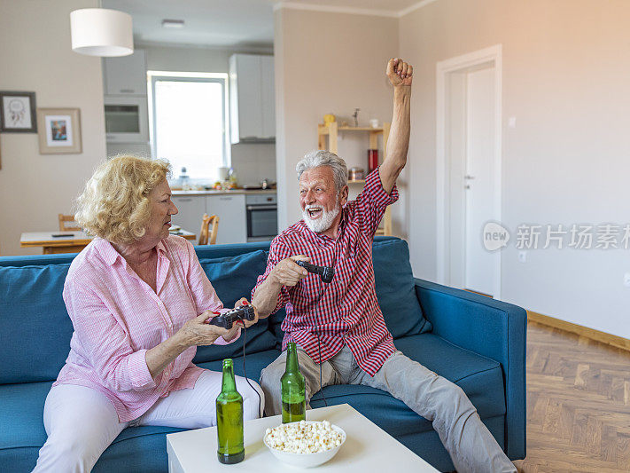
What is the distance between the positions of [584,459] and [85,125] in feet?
16.0

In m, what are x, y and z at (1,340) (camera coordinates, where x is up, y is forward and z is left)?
(-0.35, 2.04, 1.05)

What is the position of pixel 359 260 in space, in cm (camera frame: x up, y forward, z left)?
(-9, 223, -16)

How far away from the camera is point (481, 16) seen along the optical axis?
511 cm

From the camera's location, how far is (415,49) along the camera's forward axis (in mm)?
6152

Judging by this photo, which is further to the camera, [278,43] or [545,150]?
[278,43]

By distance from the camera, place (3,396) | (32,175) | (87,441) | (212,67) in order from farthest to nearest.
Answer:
1. (212,67)
2. (32,175)
3. (3,396)
4. (87,441)

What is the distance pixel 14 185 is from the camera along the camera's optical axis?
5444 millimetres

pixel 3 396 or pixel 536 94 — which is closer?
pixel 3 396

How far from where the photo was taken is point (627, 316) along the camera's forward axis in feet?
12.8

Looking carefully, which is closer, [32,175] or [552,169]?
[552,169]

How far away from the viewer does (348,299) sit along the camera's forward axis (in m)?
2.17

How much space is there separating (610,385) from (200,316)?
8.39ft

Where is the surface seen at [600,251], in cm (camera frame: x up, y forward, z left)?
(-10, 406, -193)

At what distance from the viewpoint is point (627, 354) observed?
3.79 metres

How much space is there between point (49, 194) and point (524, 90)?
420 cm

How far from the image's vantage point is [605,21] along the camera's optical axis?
12.9ft

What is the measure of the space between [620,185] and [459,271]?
2.24m

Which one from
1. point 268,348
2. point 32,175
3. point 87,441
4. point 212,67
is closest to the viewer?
point 87,441

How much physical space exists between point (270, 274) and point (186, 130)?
21.6 feet

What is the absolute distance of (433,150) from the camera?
19.3 feet

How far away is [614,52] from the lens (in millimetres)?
3886

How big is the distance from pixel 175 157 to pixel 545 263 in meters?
5.23
